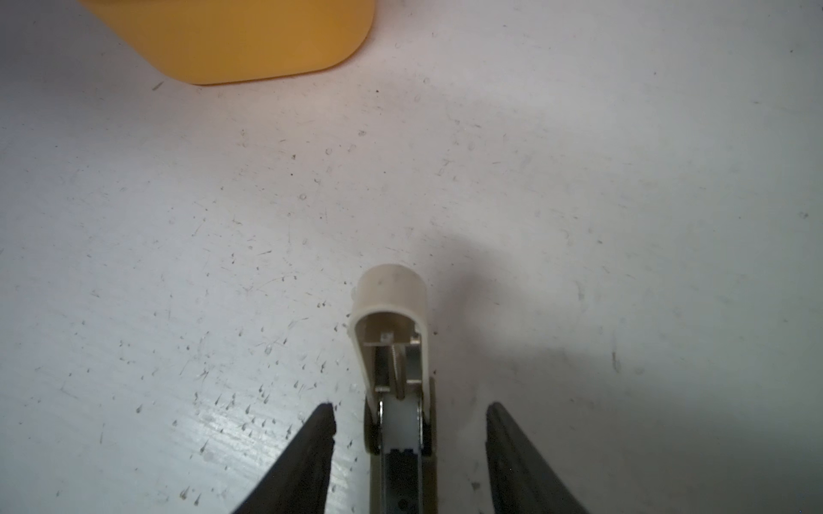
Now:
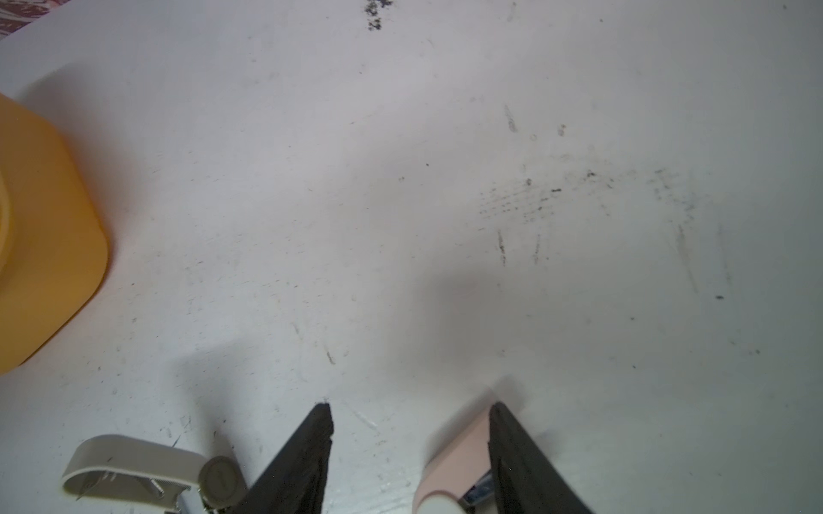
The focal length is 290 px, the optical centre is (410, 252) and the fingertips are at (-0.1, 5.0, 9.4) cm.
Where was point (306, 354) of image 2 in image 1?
[582, 332]
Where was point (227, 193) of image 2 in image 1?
[549, 68]
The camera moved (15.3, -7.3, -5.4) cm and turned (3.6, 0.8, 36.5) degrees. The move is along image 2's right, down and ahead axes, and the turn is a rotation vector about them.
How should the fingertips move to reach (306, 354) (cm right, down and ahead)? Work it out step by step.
Same point in image 1: (582, 332)
Lens distortion: small
With the camera's turn undone = (582, 332) rotated by (-3.6, -0.8, -36.5) degrees = (597, 232)
Shift in x = 597 - 306 = 291 px
Pixels from centre = 597 - 410 = 187 px
Depth = (focal length * move right - pixels from centre * move ahead) / shift = (290 * 15.3 - 187 * (-5.4)) / 291 = (4437 - (-1009.8)) / 291 = 5446.8 / 291 = 18.7 cm
Right of the camera ≈ -6.7 cm
Down from the camera ≈ 6.2 cm
From the fingertips = (right, down, depth) - fingertips = (-6.7, 6.2, 18.7) - (-0.1, 5.0, 9.4) = (-6.6, 1.2, 9.3) cm
Between the fingers? no
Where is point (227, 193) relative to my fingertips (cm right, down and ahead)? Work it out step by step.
Same point in image 1: (549, 68)
Lens distortion: small
With the camera's turn undone = (549, 68) rotated by (-3.6, -0.8, -36.5) degrees = (414, 50)
Shift in x = 414 - 227 = 187 px
Pixels from centre = 414 - 410 = 4 px
Depth = (focal length * move right - pixels from centre * move ahead) / shift = (290 * 15.3 - 4 * (-5.4)) / 187 = (4437 - (-21.6)) / 187 = 4458.6 / 187 = 23.8 cm
Right of the camera ≈ -15.0 cm
Down from the camera ≈ -4.5 cm
From the fingertips = (right, down, depth) - fingertips = (-15.0, -4.5, 23.8) - (-0.1, 5.0, 9.4) = (-14.9, -9.5, 14.4) cm
Between the fingers? no
